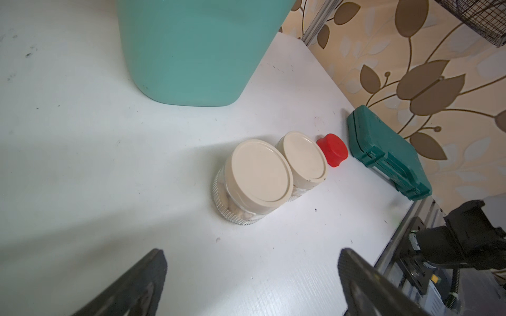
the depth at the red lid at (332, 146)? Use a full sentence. The red lid at (332, 146) sits 381 millimetres from the camera.
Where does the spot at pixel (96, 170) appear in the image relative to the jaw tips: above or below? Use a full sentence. The spot at pixel (96, 170) appears above the jaw tips in the image.
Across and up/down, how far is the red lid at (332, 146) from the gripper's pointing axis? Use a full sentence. Aligning the claw with the red lid at (332, 146) in the gripper frame takes 174 millimetres right and 64 millimetres down.
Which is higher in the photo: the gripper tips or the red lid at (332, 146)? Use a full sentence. In the photo, the red lid at (332, 146) appears higher than the gripper tips.
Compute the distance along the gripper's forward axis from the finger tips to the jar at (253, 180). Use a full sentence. Counting only the direction the gripper points, the jar at (253, 180) is ahead of the jaw tips by 92 millimetres.
